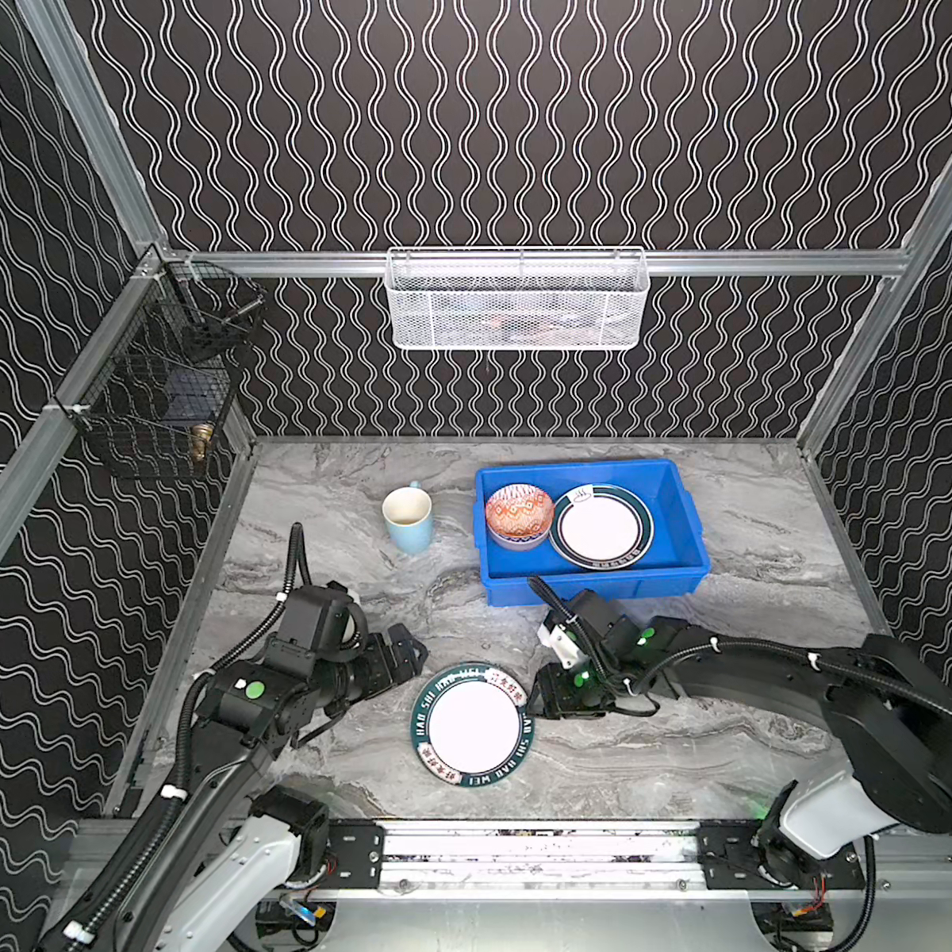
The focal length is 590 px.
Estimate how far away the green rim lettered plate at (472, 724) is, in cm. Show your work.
Opposite edges: (444, 667), (501, 781)
Physical size ≈ 17.8 cm
Apparent size = √((501 - 444)² + (781 - 667)²) = 127 px
Distance = focal length × physical size / apparent size = 590 × 17.8 / 127 = 82.7 cm
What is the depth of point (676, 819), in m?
0.79
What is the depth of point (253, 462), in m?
1.22
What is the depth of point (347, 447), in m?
1.21
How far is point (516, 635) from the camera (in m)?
0.96
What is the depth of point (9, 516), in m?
0.62
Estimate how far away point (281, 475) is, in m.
1.18
